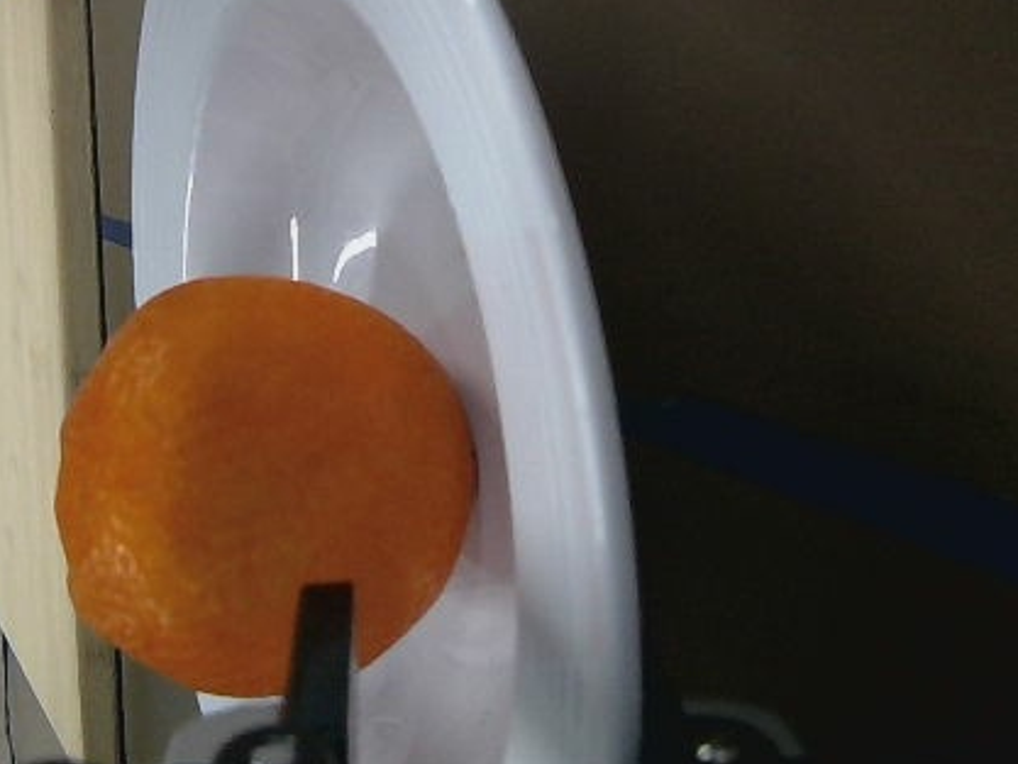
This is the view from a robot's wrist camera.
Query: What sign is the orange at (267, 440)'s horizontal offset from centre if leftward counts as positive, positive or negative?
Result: Positive
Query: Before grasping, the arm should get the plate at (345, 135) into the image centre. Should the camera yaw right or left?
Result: Left
